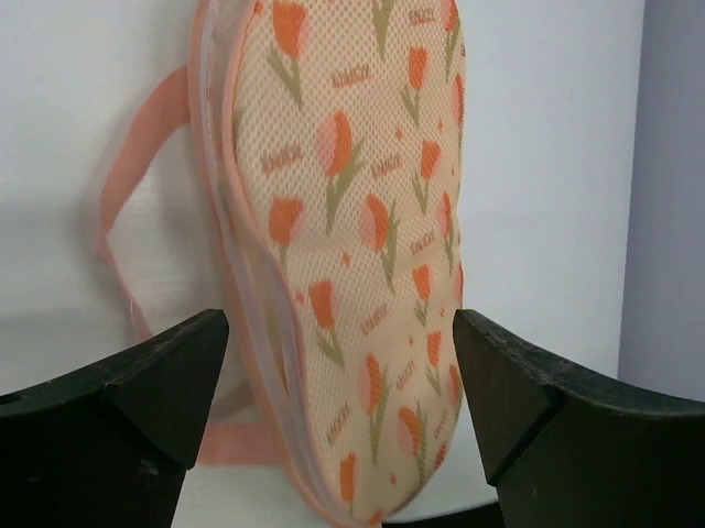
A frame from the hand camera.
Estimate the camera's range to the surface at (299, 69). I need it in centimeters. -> 15.8
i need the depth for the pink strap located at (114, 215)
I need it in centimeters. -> 18.7
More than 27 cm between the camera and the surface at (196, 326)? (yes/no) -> no
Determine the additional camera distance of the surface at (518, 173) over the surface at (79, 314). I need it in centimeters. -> 21.9
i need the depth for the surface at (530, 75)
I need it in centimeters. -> 40.0
